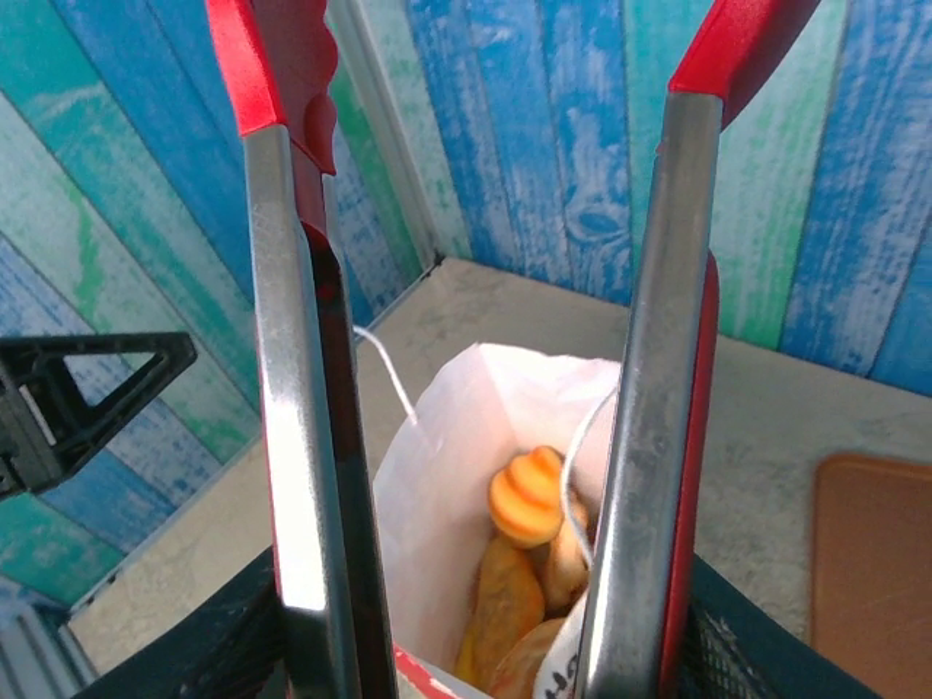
1. Sideways adjustment for the paper bag at column 503, row 401? Use cm.
right by 2
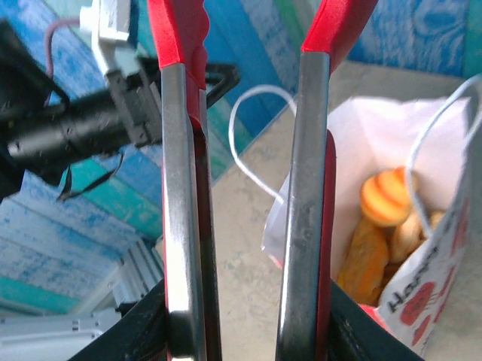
2. Sideways adjustment for the paper bag at column 375, row 131? Use cm.
right by 15
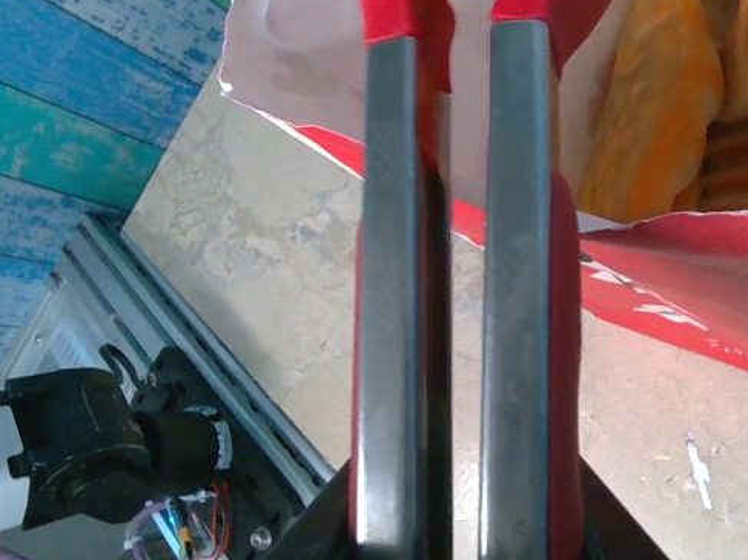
3. Sideways adjustment for the fake bread at column 664, row 97? Use cm.
right by 8
